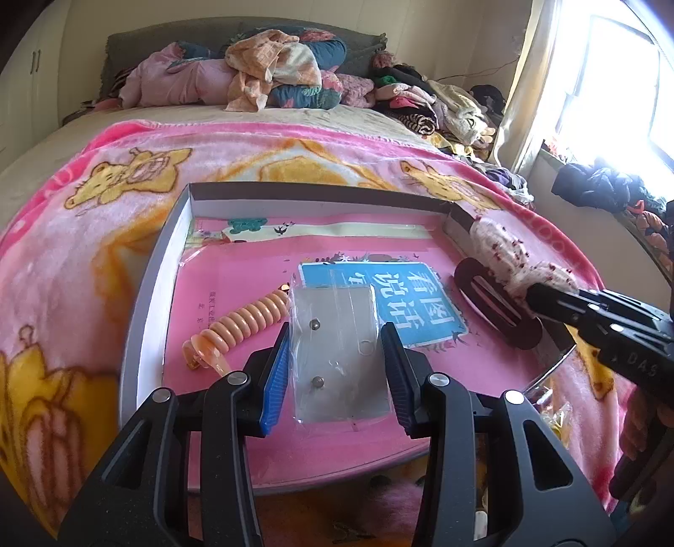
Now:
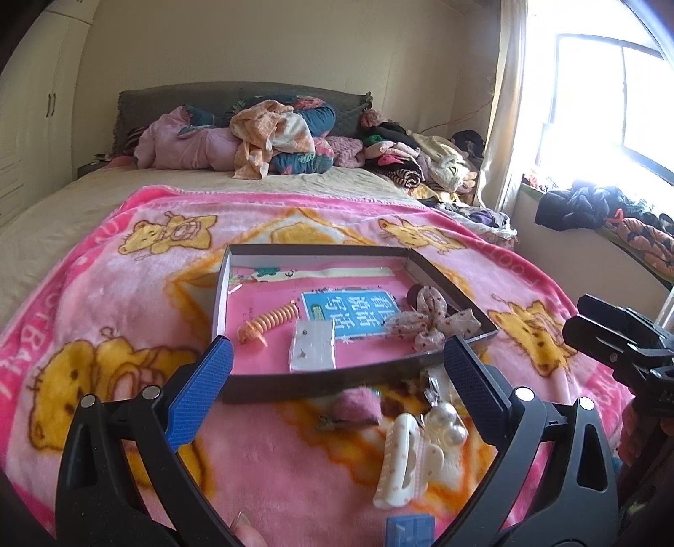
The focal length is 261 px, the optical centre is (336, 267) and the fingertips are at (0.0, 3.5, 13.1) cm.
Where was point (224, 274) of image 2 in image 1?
[174, 229]
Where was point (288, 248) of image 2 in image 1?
[282, 189]
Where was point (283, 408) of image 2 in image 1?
[268, 507]
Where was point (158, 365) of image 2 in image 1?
[72, 402]
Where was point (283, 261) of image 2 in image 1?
[273, 209]
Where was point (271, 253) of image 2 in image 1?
[256, 197]
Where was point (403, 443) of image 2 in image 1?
out of view
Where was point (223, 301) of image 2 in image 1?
[166, 279]
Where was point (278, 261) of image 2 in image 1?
[266, 209]
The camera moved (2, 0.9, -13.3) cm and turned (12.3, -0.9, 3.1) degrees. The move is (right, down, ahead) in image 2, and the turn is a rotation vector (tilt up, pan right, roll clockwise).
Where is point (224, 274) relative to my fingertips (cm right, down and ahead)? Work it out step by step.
Same point in image 1: (174, 229)
Lens distortion: too large to triangulate
Depth ≈ 29.5 cm
Right of the camera ≈ -13.6 cm
Down from the camera ≈ 0.9 cm
From the fingertips = (right, down, depth) − fingertips = (-13.6, 0.9, 29.5) − (0.0, 3.5, 13.1) = (-13.6, -2.6, 16.4) cm
Is that point where the fingertips would close? no
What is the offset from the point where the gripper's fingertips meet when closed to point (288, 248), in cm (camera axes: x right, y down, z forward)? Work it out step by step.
Same point in image 1: (282, 189)
Lens distortion: small
Without the rotation = (282, 189) rotated by (-12.3, 0.9, -3.1) degrees = (286, 250)
Shift in x = 286 − 288 = -2 px, too small to triangulate
Depth ≈ 37.7 cm
Right of the camera ≈ -7.1 cm
Down from the camera ≈ -2.8 cm
From the fingertips = (right, down, depth) − fingertips = (-7.1, -2.8, 37.7) − (0.0, 3.5, 13.1) = (-7.1, -6.3, 24.6) cm
Is that point where the fingertips would close? no
